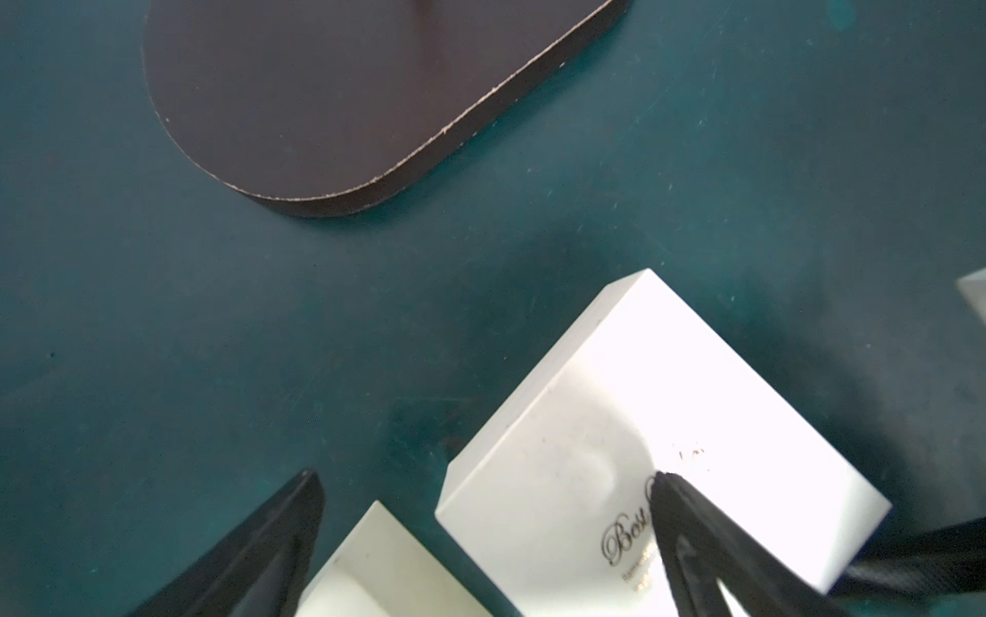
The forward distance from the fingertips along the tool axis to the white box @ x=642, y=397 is 1.3 centimeters.
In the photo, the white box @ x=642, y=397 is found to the right of the gripper.
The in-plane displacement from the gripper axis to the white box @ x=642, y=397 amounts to 4.3 centimeters right and 2.1 centimeters up.
